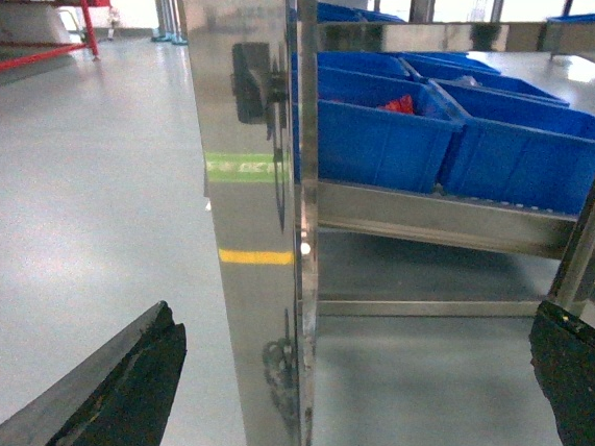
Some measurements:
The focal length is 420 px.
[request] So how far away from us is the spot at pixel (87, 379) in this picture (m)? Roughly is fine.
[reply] 0.07 m
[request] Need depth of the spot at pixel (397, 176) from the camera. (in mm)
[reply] 881 mm
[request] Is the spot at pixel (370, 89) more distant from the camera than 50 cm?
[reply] Yes
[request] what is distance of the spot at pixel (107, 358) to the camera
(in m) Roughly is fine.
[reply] 0.08 m
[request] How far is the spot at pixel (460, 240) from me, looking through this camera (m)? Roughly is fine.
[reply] 0.90 m
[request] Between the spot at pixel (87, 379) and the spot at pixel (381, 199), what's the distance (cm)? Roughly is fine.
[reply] 81 cm
